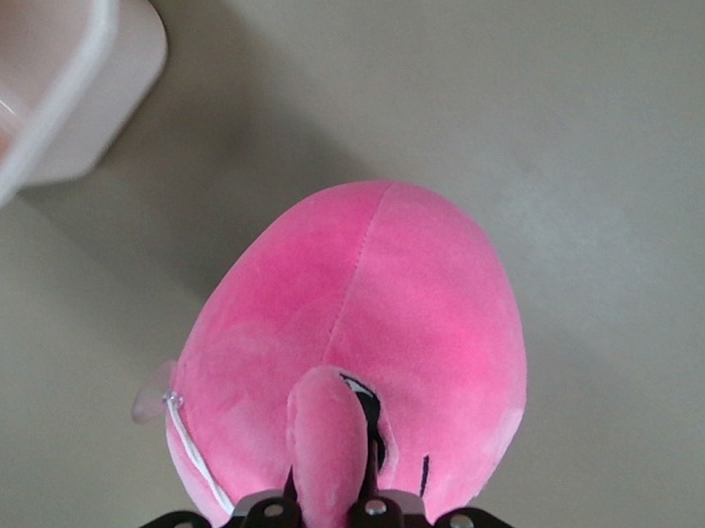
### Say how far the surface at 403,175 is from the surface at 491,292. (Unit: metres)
0.288m

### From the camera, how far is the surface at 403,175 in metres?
0.485m

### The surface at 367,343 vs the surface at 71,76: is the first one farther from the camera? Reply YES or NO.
NO

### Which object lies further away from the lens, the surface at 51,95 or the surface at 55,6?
the surface at 55,6

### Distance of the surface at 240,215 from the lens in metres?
0.516m

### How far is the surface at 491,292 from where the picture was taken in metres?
0.213m

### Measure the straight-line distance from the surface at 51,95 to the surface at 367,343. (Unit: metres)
0.320m

